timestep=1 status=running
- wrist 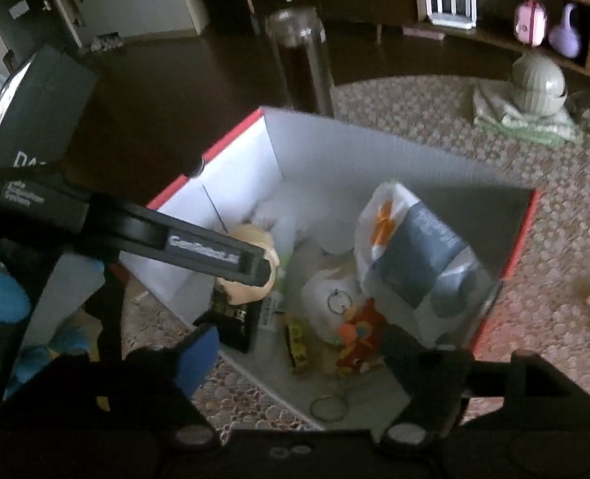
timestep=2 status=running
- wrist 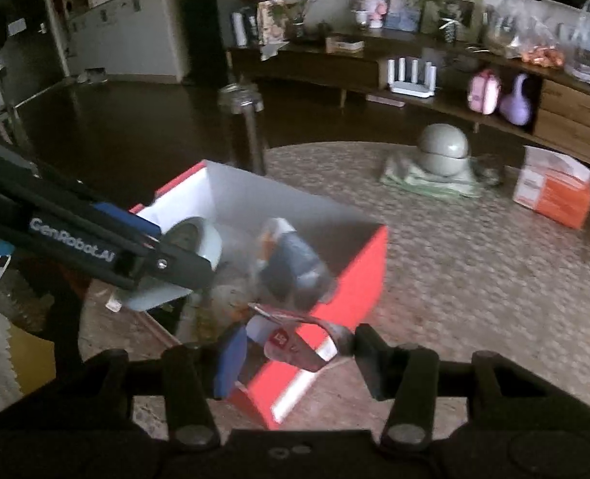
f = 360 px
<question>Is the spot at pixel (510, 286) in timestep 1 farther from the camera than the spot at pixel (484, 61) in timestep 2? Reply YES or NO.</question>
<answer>NO.</answer>
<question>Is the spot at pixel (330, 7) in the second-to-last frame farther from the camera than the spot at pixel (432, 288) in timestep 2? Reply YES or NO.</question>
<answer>YES.</answer>
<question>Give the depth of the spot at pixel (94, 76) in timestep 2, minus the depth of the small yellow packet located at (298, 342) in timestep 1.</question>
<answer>3378 mm.</answer>
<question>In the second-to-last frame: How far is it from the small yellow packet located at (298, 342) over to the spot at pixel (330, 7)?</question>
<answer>Roughly 2057 mm.</answer>
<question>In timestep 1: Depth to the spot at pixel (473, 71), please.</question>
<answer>Roughly 1417 mm.</answer>
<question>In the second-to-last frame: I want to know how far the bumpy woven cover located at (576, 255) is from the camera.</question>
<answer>Roughly 288 mm.</answer>
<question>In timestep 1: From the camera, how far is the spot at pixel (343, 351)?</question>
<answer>Roughly 250 mm.</answer>
